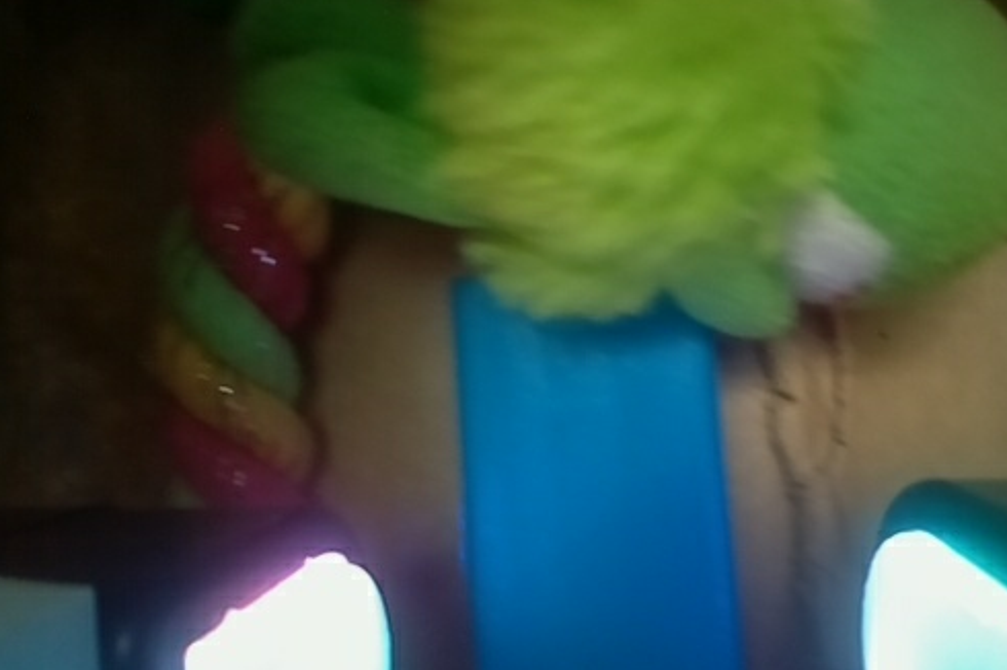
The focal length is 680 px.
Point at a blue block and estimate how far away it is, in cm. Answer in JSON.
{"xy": [592, 438], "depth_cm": 8.2}
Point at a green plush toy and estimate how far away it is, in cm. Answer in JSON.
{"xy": [652, 93], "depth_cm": 5.2}
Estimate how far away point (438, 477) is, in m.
0.10
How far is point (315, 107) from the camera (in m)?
0.06
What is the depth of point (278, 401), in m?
0.09
